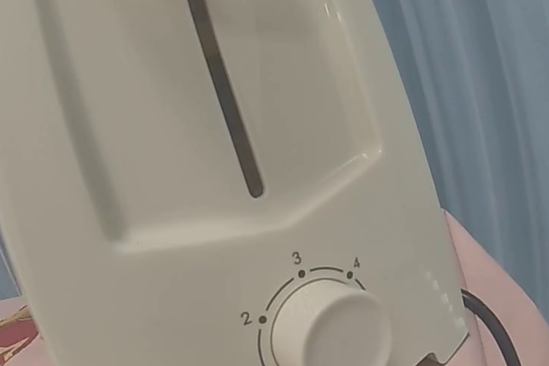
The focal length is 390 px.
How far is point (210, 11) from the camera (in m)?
0.091
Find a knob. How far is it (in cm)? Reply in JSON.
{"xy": [330, 329], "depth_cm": 9.0}
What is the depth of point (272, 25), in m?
0.100
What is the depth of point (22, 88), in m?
0.066
